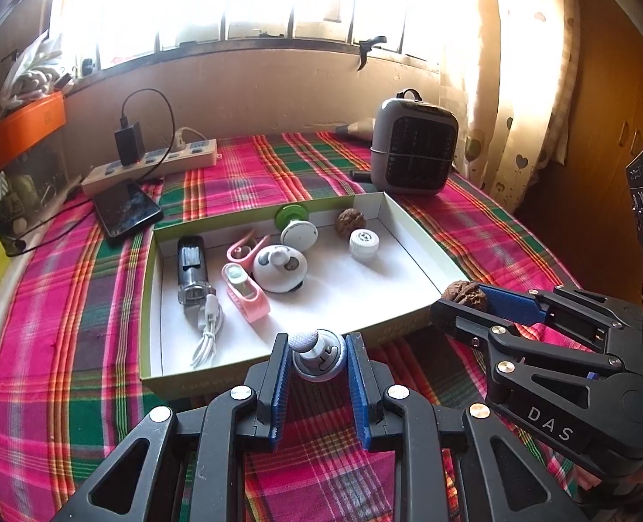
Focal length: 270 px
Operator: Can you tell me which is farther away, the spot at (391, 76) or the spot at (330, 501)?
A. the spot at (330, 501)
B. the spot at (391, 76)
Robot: B
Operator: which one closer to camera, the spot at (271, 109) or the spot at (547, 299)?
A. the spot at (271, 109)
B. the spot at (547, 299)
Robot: B
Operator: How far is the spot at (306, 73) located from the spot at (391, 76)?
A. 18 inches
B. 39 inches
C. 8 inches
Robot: C
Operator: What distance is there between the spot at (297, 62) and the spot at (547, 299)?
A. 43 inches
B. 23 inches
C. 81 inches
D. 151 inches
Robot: B
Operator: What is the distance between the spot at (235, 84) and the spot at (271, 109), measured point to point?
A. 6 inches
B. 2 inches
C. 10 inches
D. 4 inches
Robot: D
